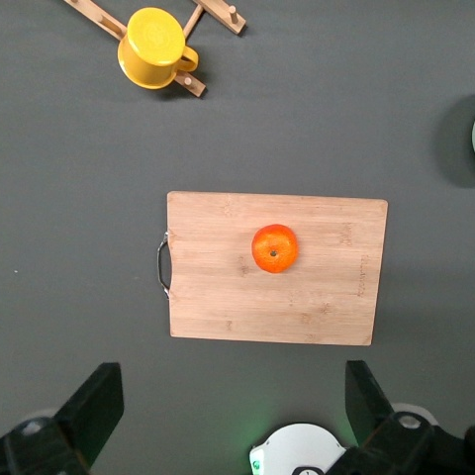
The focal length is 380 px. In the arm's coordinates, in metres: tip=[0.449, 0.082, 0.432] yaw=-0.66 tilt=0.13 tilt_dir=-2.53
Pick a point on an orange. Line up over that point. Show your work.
Orange: pixel (274, 242)
Where the gripper would land: (263, 222)
Offset right in the image ≈ 0.017 m
Offset up in the image ≈ -0.020 m
Image right, in the arm's axes = (cos(yaw), sin(yaw)) = (cos(-0.66), sin(-0.66)) = (0.790, -0.613)
Image up, in the arm's axes = (-sin(yaw), cos(yaw)) = (0.613, 0.790)
Move = offset right × image right + offset up × image up = 0.017 × (0.790, -0.613) + (-0.020) × (0.613, 0.790) = (0.001, -0.026) m
New position = tip + move = (0.449, 0.082) + (0.001, -0.026) = (0.450, 0.056) m
Length of the move = √(0.001² + (-0.026)²) = 0.026 m
Lined up before moving (within 0.02 m)? 0.026 ≥ 0.02, so no
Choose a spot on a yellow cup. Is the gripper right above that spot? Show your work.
Yellow cup: pixel (153, 51)
Where the gripper would land: (263, 222)
Offset right in the image ≈ -0.121 m
Offset up in the image ≈ 0.219 m
Image right, in the arm's axes = (cos(yaw), sin(yaw)) = (cos(-0.66), sin(-0.66)) = (0.790, -0.613)
Image up, in the arm's axes = (-sin(yaw), cos(yaw)) = (0.613, 0.790)
Move = offset right × image right + offset up × image up = -0.121 × (0.790, -0.613) + 0.219 × (0.613, 0.790) = (0.039, 0.247) m
New position = tip + move = (0.449, 0.082) + (0.039, 0.247) = (0.488, 0.329) m
Length of the move = √(0.039² + 0.247²) = 0.250 m
Lined up (within 0.02 m)? 0.250 ≥ 0.02, so no
